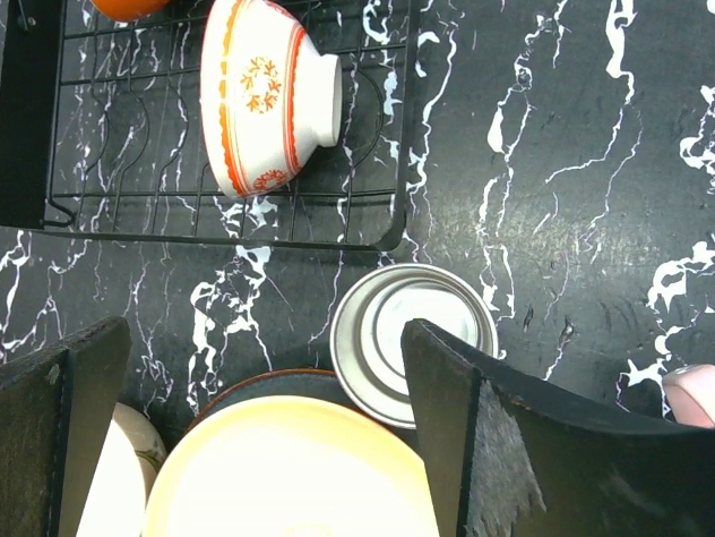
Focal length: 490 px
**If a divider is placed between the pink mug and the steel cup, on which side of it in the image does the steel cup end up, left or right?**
left

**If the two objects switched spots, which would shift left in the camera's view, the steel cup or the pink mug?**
the pink mug

